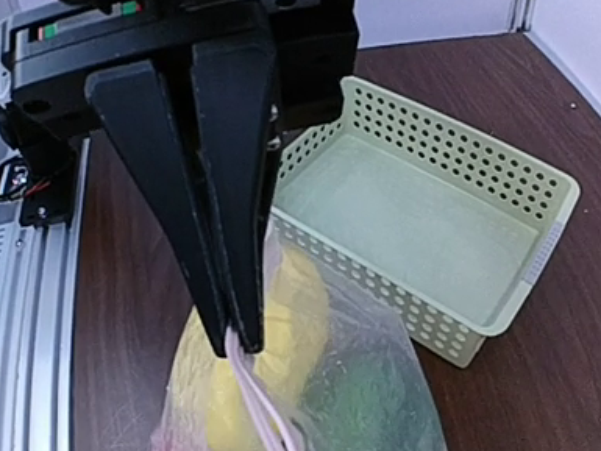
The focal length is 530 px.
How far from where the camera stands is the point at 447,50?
2.519 feet

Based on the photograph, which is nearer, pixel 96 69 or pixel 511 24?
pixel 96 69

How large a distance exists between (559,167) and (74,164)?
0.60 meters

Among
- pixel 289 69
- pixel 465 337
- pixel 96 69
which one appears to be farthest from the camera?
pixel 465 337

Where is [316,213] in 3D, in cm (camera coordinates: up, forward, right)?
(1.3, 56.1, 1.6)

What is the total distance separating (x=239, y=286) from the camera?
0.13 metres

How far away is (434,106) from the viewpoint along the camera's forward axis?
0.68m

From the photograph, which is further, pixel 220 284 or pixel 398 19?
pixel 398 19

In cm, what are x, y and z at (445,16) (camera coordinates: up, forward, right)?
(34.6, 81.3, 24.3)

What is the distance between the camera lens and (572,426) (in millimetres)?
396

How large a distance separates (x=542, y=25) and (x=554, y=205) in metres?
0.47

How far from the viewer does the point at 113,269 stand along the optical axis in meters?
0.53

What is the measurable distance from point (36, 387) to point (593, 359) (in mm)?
525

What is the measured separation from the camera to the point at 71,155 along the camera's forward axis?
0.62 metres

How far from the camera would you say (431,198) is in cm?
56.7

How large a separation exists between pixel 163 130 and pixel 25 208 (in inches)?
21.51

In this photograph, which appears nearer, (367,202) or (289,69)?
(289,69)

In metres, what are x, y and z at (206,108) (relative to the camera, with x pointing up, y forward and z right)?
(0.028, 0.123, -0.022)

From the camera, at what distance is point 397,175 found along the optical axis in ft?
1.94

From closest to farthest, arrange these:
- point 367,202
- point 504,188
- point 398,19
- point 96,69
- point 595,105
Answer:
point 96,69
point 504,188
point 367,202
point 595,105
point 398,19

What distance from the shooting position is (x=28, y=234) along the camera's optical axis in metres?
0.57

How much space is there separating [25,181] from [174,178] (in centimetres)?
59.1
